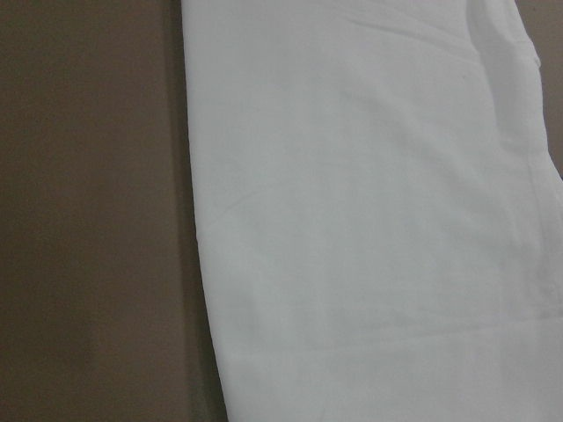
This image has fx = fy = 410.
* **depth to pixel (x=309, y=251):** 10 inches.
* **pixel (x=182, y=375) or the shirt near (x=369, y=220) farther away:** The shirt near (x=369, y=220).
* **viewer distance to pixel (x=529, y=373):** 12 inches.
